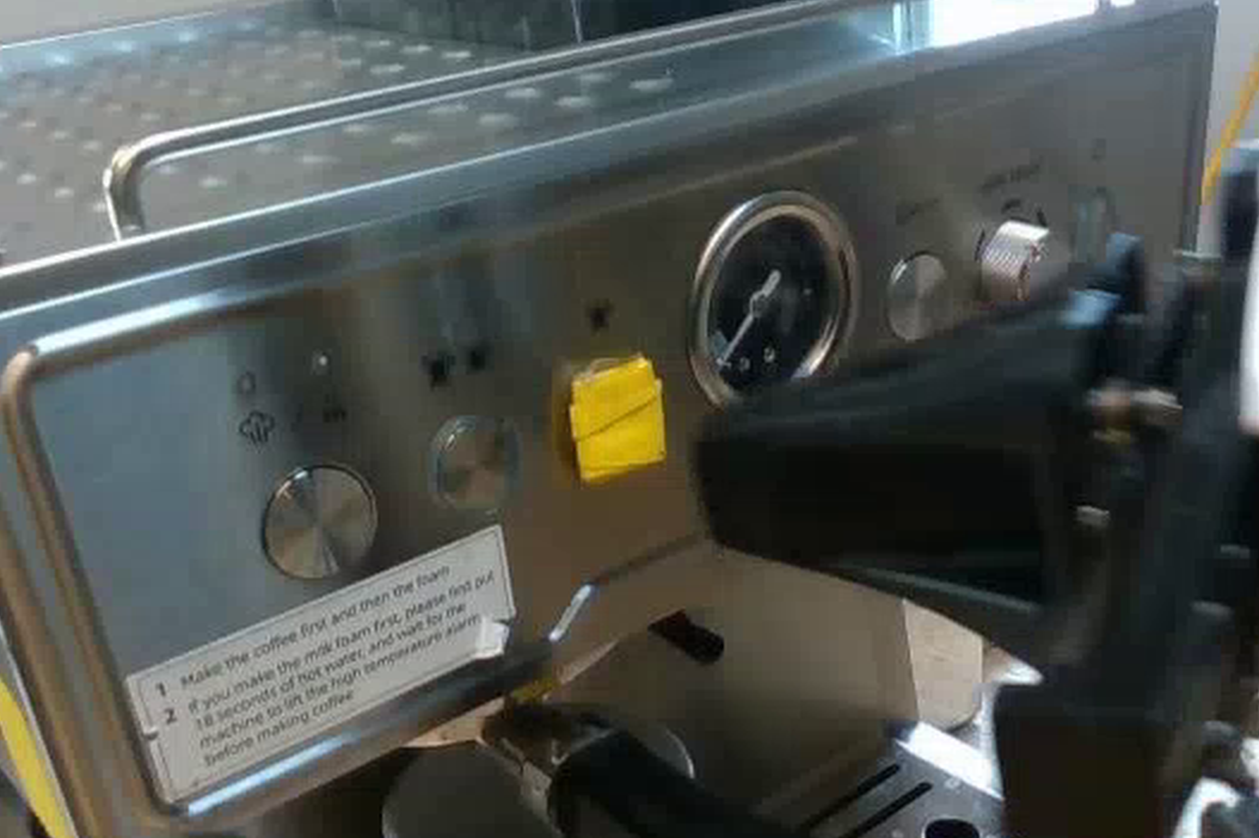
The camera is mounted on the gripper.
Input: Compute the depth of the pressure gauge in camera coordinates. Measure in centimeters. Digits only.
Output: 29.1
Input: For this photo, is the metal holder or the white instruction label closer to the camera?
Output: white instruction label
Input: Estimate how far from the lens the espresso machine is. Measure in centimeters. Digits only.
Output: 21.6
